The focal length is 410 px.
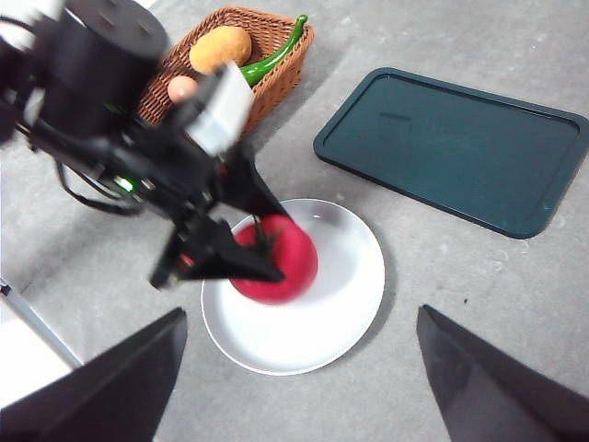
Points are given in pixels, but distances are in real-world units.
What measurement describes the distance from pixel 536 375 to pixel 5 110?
0.285m

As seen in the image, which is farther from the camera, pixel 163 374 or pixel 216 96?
pixel 216 96

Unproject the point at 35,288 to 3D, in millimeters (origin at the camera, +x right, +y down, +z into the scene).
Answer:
(-325, 84, 508)

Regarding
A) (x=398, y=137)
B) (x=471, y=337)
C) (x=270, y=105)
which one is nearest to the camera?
(x=471, y=337)

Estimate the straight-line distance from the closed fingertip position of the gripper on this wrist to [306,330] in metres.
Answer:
0.275

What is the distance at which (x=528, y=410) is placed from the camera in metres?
0.071

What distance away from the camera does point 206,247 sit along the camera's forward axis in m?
0.288

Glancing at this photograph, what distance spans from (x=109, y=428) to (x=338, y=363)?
30.7 cm

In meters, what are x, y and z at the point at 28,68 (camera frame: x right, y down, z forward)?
(-0.155, -0.086, 0.236)

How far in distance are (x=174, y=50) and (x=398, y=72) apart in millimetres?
318

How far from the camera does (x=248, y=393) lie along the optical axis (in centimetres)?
37.5

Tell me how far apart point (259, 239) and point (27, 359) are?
0.318 m

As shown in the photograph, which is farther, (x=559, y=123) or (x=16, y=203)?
(x=16, y=203)

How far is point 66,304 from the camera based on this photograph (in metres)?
0.482

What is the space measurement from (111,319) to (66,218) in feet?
0.616

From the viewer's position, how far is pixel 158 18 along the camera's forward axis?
0.795m

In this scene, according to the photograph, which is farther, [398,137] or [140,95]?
[398,137]

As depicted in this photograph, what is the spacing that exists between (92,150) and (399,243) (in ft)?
0.936

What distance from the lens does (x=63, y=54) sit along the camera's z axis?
22.3 cm

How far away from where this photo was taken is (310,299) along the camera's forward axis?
403mm

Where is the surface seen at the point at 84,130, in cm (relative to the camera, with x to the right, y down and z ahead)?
(-12.9, -5.3, 24.7)

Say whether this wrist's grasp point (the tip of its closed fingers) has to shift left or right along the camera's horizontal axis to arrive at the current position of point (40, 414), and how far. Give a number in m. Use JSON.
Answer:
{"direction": "left", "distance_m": 0.045}

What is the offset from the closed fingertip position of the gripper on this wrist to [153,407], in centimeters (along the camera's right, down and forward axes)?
(-3.7, 1.6, -2.2)

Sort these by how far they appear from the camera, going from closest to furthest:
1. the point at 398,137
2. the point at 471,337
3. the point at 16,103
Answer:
the point at 471,337
the point at 16,103
the point at 398,137

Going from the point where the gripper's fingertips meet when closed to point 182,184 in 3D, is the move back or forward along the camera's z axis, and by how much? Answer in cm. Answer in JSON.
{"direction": "forward", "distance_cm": 14.7}

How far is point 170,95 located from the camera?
22.92 inches

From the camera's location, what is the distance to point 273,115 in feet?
1.857
